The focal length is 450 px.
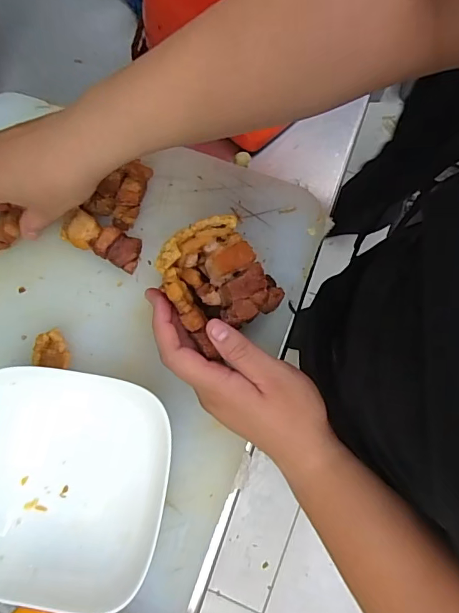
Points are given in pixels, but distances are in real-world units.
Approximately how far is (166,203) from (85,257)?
8.5 cm

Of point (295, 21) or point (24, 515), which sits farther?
point (24, 515)

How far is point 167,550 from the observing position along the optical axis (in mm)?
331

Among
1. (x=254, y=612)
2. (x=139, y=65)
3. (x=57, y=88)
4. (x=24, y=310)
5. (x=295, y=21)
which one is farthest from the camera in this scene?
(x=254, y=612)

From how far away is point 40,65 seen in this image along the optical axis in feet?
1.518

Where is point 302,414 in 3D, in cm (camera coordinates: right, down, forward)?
(4.6, 6.8, 28.3)

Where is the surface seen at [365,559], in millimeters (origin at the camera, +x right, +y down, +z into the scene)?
(79, 148, 262)

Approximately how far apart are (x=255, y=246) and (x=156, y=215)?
0.300 ft

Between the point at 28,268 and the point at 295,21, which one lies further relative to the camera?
the point at 28,268

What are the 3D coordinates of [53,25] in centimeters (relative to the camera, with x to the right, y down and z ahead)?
(-18.7, -29.8, 47.5)

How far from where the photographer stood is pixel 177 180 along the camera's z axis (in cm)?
39.7

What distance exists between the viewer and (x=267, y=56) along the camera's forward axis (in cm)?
24.5

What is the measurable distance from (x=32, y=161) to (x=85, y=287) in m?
0.115

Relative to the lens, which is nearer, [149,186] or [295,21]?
[295,21]

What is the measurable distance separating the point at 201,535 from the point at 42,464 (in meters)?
0.132

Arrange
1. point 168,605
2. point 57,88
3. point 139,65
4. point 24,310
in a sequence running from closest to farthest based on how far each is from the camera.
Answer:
point 139,65
point 168,605
point 24,310
point 57,88

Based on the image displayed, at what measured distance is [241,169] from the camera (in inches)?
15.65

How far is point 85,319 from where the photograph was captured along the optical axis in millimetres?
372

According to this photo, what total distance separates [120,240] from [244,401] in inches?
6.82

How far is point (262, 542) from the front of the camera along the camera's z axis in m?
1.095

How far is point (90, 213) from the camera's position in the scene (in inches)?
15.02

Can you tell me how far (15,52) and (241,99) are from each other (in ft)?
1.101

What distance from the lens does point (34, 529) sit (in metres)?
0.325
